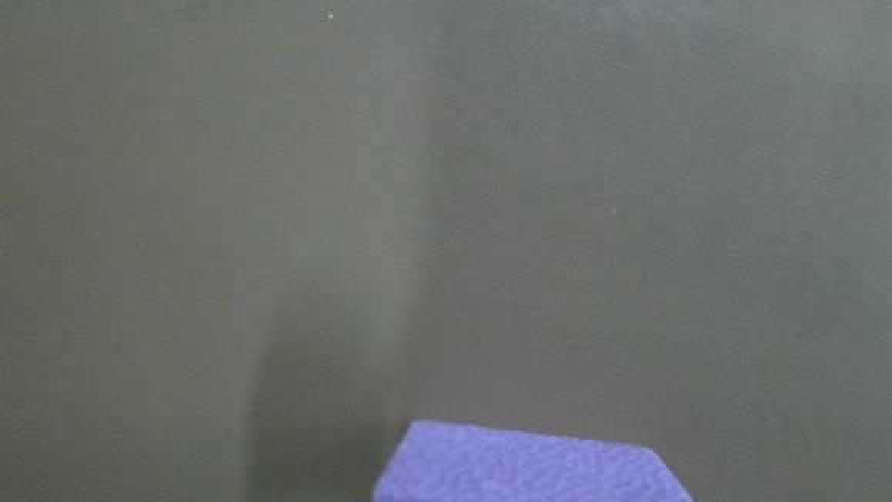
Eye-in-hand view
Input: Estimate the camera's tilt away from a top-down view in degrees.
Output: 5 deg
